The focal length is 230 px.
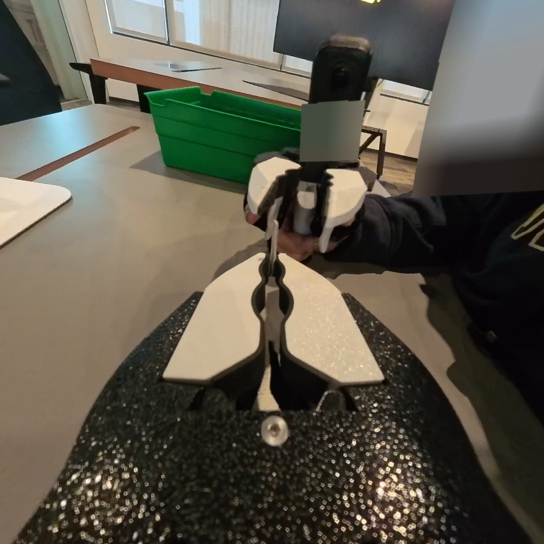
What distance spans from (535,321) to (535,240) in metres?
0.069

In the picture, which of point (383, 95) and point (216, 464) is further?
point (383, 95)

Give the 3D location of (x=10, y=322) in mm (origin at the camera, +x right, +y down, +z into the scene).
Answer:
(-187, 36, 163)

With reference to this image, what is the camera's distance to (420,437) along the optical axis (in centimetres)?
5.2

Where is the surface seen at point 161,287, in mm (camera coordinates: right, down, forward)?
(-102, 14, 209)

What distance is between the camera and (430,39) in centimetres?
202.4

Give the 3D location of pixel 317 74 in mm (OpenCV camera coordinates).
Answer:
(37, -161, 186)

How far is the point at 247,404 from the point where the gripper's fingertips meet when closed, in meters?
0.099

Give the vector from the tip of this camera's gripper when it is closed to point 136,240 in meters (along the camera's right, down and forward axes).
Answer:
(-0.149, -0.026, 0.107)

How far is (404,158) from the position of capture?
12.709 feet

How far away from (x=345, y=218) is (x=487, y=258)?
222 mm

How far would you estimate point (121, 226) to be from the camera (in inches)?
10.36

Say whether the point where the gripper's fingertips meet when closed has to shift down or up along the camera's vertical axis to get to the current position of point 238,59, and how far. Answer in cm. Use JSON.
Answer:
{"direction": "up", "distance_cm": 292.9}

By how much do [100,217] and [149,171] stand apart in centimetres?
15.5

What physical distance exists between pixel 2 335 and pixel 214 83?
30.64 inches

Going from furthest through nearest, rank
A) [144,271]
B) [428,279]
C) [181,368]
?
1. [428,279]
2. [144,271]
3. [181,368]

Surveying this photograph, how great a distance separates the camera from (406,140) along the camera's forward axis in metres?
3.617

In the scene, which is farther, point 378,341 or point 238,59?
point 238,59

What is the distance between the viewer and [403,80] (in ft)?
7.298

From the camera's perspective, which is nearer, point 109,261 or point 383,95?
point 109,261

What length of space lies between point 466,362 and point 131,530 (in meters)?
0.266

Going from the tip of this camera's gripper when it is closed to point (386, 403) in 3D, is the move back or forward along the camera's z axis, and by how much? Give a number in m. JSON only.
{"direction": "back", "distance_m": 0.085}

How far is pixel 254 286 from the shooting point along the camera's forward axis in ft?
0.326

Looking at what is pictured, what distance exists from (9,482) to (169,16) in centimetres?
450.3

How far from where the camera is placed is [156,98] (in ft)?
1.145

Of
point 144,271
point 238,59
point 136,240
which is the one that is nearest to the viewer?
point 144,271

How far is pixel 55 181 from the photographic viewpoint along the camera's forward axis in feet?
1.014
